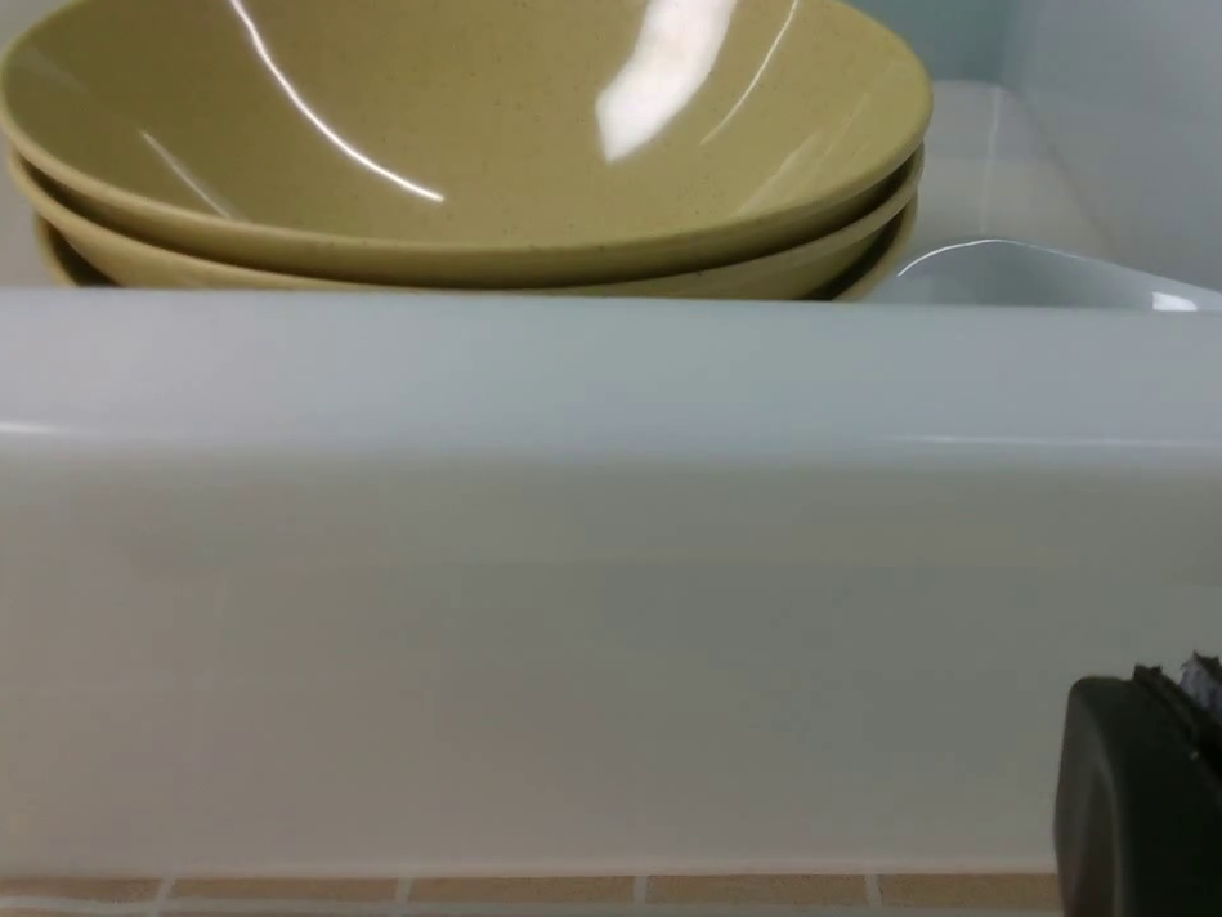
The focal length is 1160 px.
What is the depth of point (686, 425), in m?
0.142
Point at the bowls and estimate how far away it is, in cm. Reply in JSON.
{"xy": [459, 130], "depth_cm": 36.7}
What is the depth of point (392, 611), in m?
0.168
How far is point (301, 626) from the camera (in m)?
0.171
